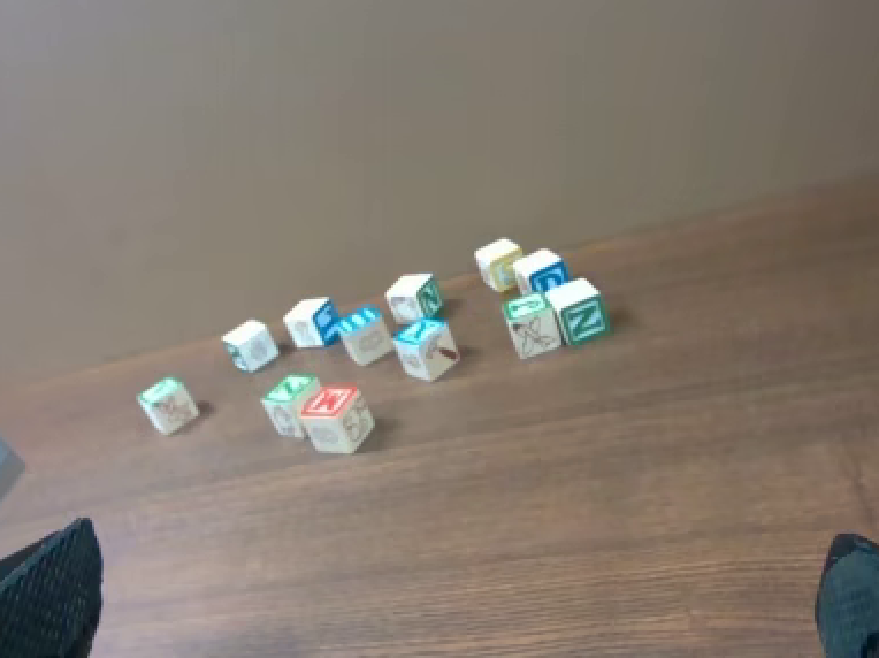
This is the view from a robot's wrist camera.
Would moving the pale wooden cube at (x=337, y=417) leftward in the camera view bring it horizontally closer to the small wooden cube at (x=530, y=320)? No
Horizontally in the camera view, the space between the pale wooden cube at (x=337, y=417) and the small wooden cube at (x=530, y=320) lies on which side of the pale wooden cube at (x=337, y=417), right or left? Right
